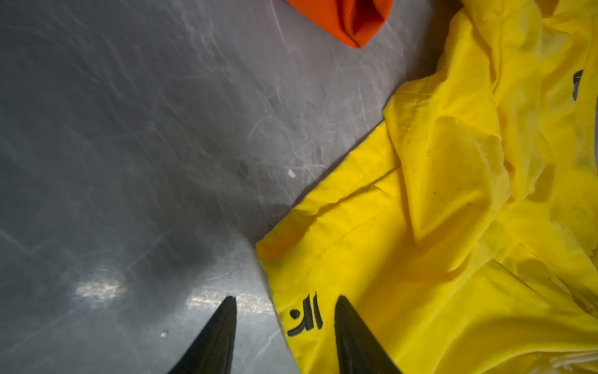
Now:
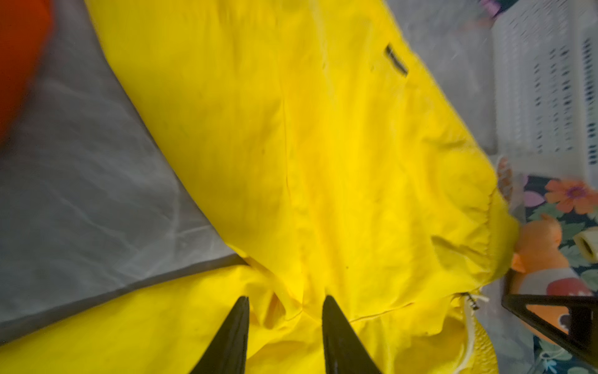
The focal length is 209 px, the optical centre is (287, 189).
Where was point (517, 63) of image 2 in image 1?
out of view
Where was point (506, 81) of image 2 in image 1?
out of view
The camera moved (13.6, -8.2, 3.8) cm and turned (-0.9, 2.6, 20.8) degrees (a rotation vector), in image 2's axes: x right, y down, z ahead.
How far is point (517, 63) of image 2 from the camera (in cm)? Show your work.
In image 1: out of view, so can't triangulate
Estimated depth ≈ 36.7 cm
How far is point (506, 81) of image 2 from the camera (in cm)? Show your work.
In image 1: out of view, so can't triangulate
Estimated depth ≈ 38.0 cm
